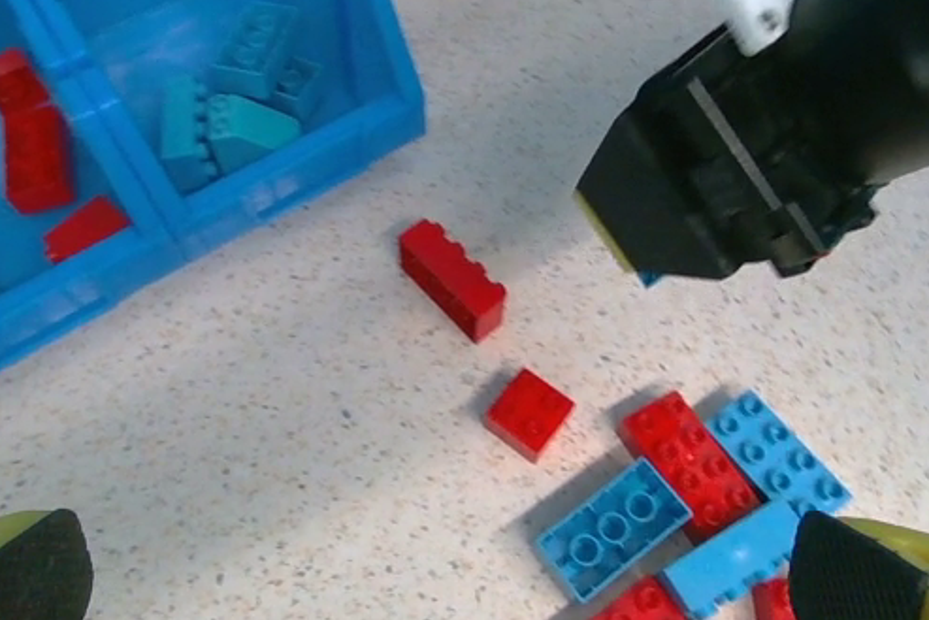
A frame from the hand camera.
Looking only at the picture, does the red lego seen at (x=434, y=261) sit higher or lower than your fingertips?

The red lego seen at (x=434, y=261) is higher in the picture.

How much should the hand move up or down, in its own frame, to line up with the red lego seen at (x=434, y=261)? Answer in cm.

You'd move 9 cm down.

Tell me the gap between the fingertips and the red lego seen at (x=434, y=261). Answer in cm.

Estimated at 29 cm.

